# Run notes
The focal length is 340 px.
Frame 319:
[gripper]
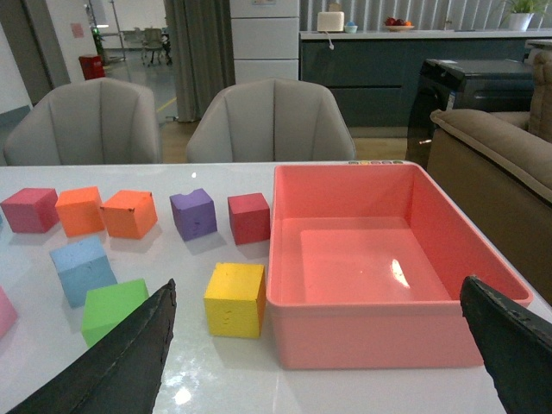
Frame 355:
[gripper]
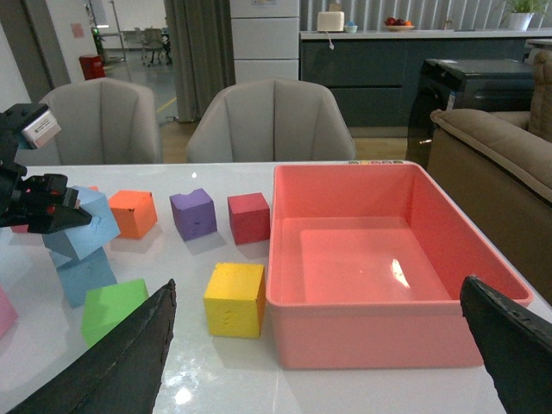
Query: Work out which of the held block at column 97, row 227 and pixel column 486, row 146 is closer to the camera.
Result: held block at column 97, row 227
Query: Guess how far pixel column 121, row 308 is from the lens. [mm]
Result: 364
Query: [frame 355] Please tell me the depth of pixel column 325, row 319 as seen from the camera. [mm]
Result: 320
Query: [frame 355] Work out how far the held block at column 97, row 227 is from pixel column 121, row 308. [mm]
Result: 120
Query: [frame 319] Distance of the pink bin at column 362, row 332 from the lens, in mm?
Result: 330
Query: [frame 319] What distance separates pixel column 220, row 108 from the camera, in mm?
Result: 1020
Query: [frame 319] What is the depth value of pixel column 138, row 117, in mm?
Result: 1008
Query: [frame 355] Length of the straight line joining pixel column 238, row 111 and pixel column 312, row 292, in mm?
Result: 719
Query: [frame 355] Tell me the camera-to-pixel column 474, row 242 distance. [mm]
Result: 407
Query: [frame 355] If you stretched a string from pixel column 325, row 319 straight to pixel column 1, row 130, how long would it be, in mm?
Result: 353
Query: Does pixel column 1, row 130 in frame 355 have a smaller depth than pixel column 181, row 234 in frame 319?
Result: Yes
